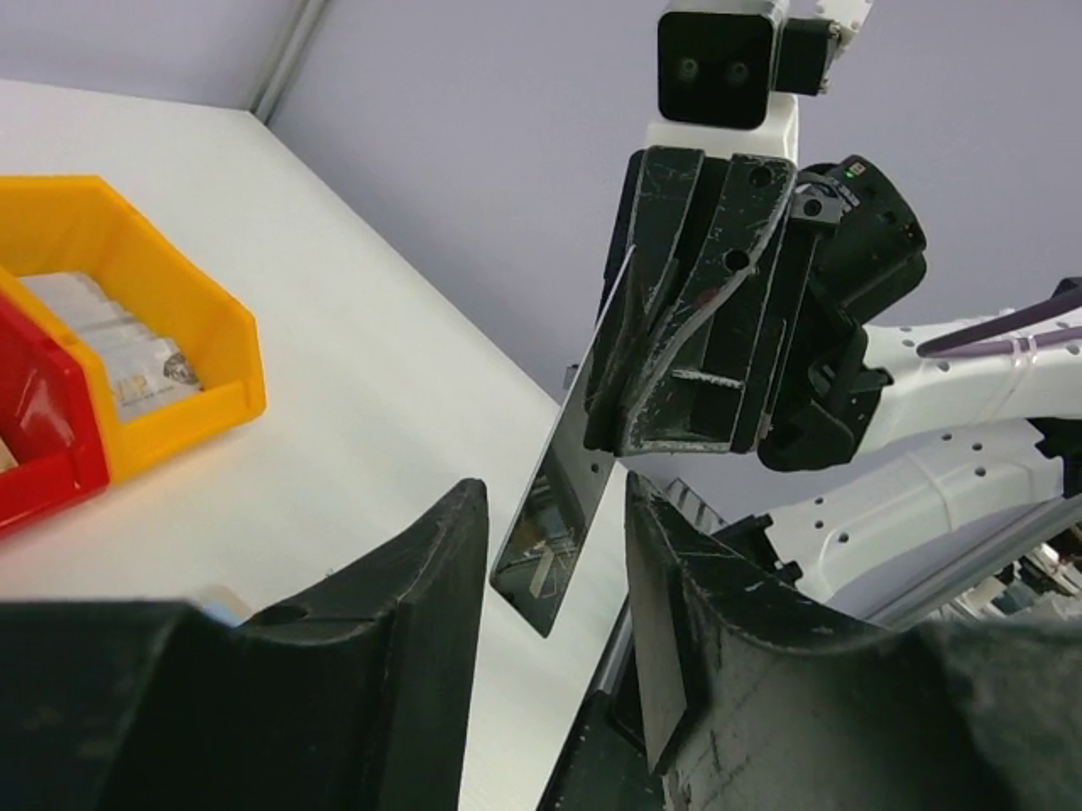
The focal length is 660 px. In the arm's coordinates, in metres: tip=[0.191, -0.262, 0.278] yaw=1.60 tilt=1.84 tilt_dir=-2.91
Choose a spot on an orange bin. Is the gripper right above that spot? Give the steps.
Orange bin: at (61, 223)
Spot straight below the gripper: (553, 491)
Error right in the picture ≈ -0.249 m
Error up in the picture ≈ 0.288 m
Picture right, in the arm's axes = (cos(yaw), sin(yaw)) = (cos(1.60), sin(1.60)) = (-0.029, 1.000)
Picture up, in the arm's axes = (-sin(yaw), cos(yaw)) = (-1.000, -0.029)
Move = error right × picture right + error up × picture up = -0.249 × (-0.029, 1.000) + 0.288 × (-1.000, -0.029) = (-0.281, -0.257) m
Goal = tip + move = (0.191, -0.262) + (-0.281, -0.257) = (-0.090, -0.519) m
Length of the move = √((-0.281)² + (-0.257)²) = 0.381 m
Lined up (within 0.02 m)? 0.381 ≥ 0.02, so no
